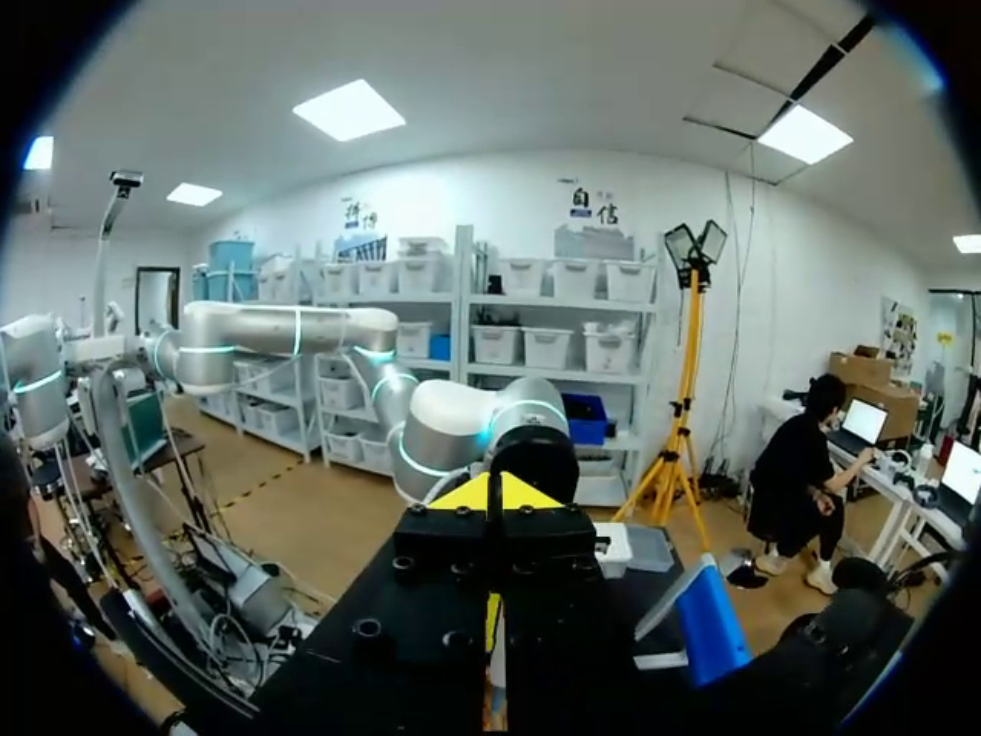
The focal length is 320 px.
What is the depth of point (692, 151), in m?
1.750
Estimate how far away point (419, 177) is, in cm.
238.8
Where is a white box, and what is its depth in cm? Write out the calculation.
Position in the image: (546, 345)
Edges: (525, 346), (567, 349)
Span in the image = sqrt((567 - 525)**2 + (349 - 346)**2) = 42 px
Real span ~ 24.9 cm
Depth = focal length * real span / span in the image = 320 * 24.9 / 42 = 189.7 cm
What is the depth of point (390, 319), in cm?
68.7
